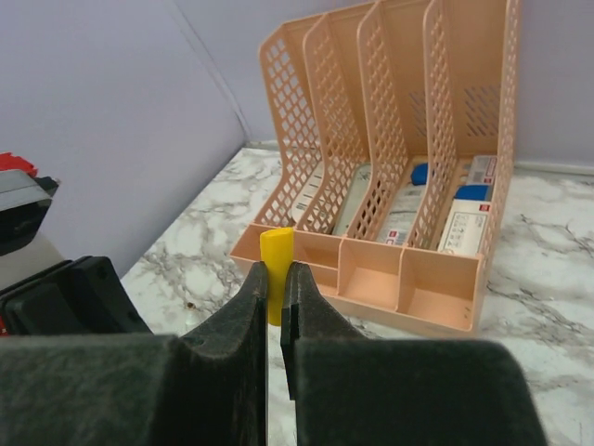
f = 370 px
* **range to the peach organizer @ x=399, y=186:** 60 centimetres.
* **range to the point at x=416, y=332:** 44 centimetres.
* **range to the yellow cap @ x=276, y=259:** 14 centimetres.
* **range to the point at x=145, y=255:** 76 centimetres.
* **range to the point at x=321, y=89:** 54 centimetres.
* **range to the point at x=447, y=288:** 44 centimetres.
